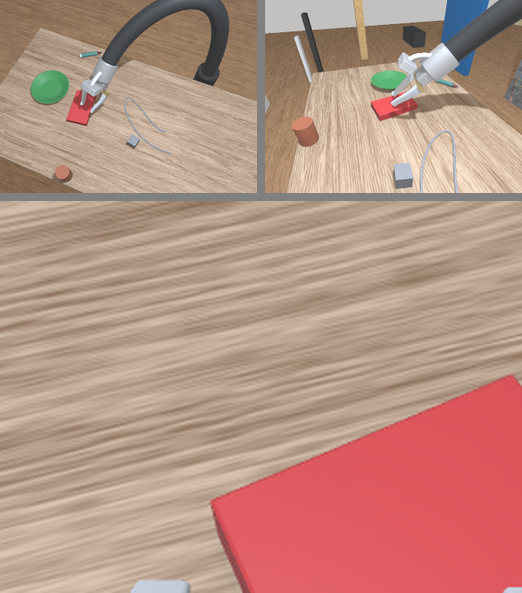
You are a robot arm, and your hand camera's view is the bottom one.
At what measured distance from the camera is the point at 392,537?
0.15m

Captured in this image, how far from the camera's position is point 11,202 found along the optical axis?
242mm

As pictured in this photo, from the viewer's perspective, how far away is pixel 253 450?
184mm

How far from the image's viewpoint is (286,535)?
14.8 centimetres

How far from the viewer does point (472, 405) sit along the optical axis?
164 millimetres

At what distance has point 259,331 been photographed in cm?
20.6

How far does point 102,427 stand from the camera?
190mm

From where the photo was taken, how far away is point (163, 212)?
0.24 m
